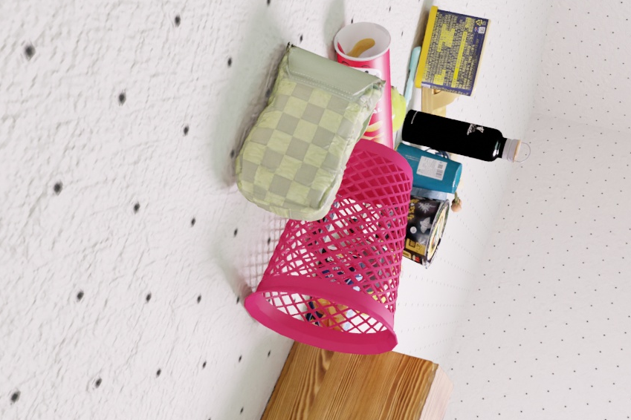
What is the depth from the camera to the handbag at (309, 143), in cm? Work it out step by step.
Edges: (338, 63), (269, 212)
Physical size parallel to the image plane: about 17.3 cm
Size in the image = sqrt((338 - 269)^2 + (212 - 63)^2) = 164 px
Focal length: about 680 px
Distance = focal length * physical size / size in the image = 680 * 17.3 / 164 = 71.7 cm
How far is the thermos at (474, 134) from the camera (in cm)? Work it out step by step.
Edges: (402, 126), (529, 154)
Physical size parallel to the image plane: about 23.7 cm
Size in the image = sqrt((529 - 402)^2 + (154 - 126)^2) = 130 px
Distance = focal length * physical size / size in the image = 680 * 23.7 / 130 = 124.0 cm
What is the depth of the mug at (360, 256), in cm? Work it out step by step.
Edges: (380, 211), (380, 301)
Physical size parallel to the image plane: about 14.4 cm
Size in the image = 301 - 211 = 90 px
Distance = focal length * physical size / size in the image = 680 * 14.4 / 90 = 108.8 cm
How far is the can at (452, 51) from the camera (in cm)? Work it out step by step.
Edges: (460, 13), (444, 91)
Physical size parallel to the image plane: about 13.8 cm
Size in the image = sqrt((460 - 444)^2 + (91 - 13)^2) = 80 px
Distance = focal length * physical size / size in the image = 680 * 13.8 / 80 = 117.3 cm
